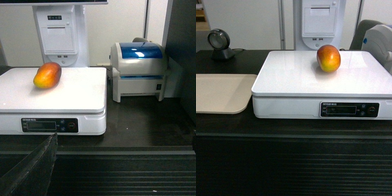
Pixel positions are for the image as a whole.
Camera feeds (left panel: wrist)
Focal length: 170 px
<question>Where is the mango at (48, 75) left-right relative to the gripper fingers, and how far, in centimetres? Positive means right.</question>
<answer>-16.9</answer>
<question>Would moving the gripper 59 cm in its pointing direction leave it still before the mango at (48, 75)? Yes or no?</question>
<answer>No</answer>
